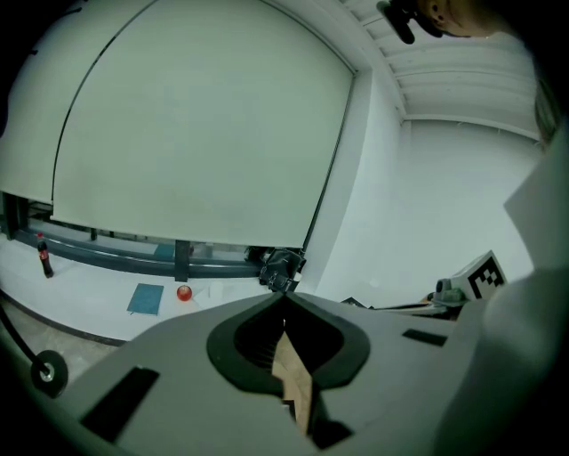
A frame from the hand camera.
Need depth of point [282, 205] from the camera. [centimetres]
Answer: I'd say 87.9 cm.
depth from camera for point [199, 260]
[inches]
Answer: Somewhere near 34.5 in.
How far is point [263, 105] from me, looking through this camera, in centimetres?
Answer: The camera is 59.3 cm from point [263, 105].
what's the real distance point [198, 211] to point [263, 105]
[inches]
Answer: Roughly 26.6 in in a straight line.
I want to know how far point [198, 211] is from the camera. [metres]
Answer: 0.607 m, roughly.
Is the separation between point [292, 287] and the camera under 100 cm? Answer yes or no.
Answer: yes
